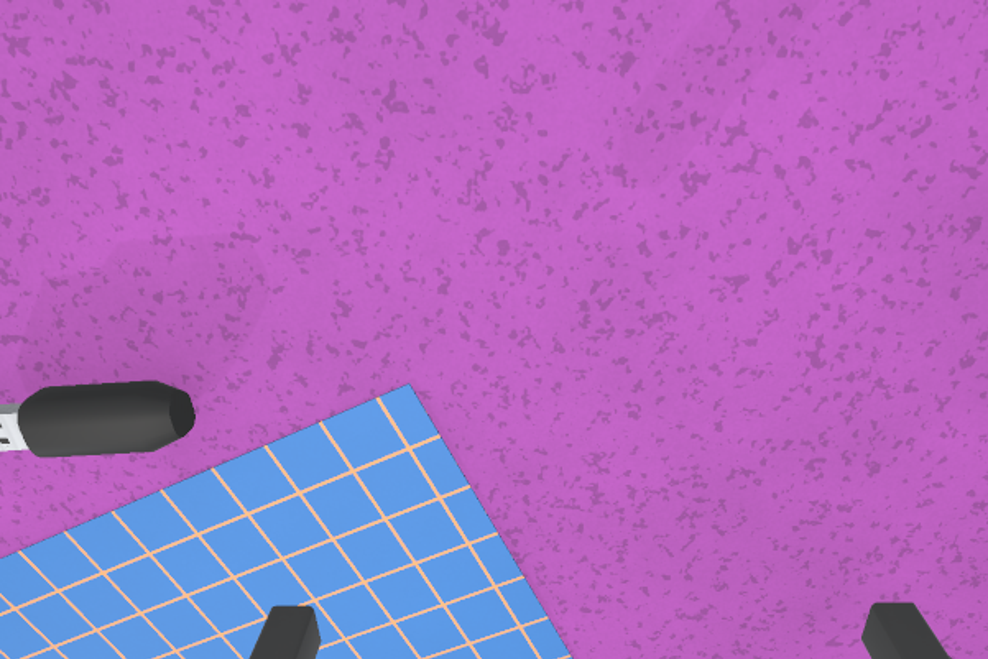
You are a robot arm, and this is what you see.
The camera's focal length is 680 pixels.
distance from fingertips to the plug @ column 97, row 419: 99 millimeters
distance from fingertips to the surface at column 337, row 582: 67 millimeters
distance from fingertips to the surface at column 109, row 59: 127 millimeters
